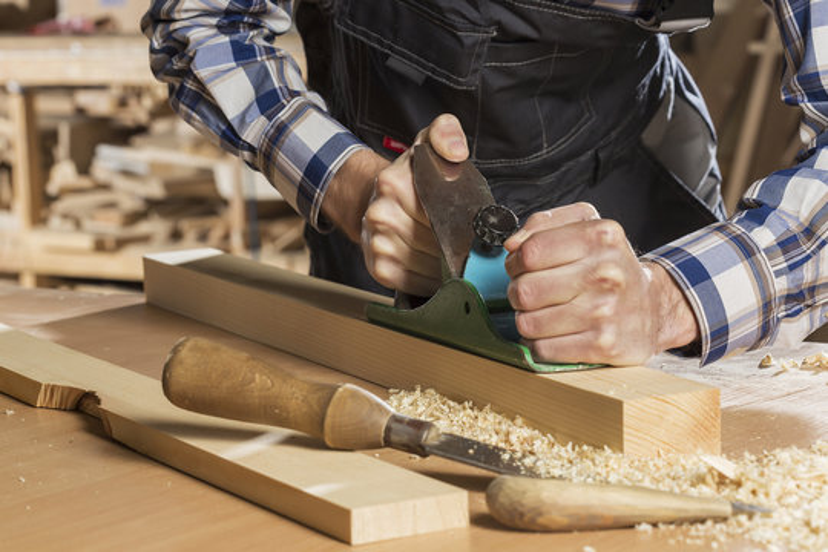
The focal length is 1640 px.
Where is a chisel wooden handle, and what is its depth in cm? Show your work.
Position in the image: (591, 503)
Edges: (486, 500), (729, 509)
Apparent span = sqrt((729 - 486)^2 + (509 - 500)^2) = 243 px
Physical span: about 14.3 cm
Distance = focal length * physical span / apparent span = 1640 * 14.3 / 243 = 96.5 cm
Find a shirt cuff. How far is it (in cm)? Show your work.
Position in the image: (722, 287)
Edges: (698, 230), (749, 347)
Apparent span = sqrt((749 - 698)^2 + (347 - 230)^2) = 128 px
Physical span: about 9.3 cm
Distance = focal length * physical span / apparent span = 1640 * 9.3 / 128 = 119.2 cm
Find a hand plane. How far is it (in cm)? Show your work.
Position in the image: (465, 269)
Edges: (428, 144), (485, 356)
Apparent span = sqrt((485 - 428)^2 + (356 - 144)^2) = 220 px
Physical span: about 15.8 cm
Distance = focal length * physical span / apparent span = 1640 * 15.8 / 220 = 117.8 cm
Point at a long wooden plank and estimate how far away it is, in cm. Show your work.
Position in the image: (434, 365)
Edges: (144, 273), (719, 439)
Apparent span = sqrt((719 - 144)^2 + (439 - 273)^2) = 598 px
Physical span: about 44.2 cm
Distance = focal length * physical span / apparent span = 1640 * 44.2 / 598 = 121.2 cm
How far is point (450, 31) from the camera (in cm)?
144.6
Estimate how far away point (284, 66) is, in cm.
149.0
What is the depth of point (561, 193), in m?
1.54
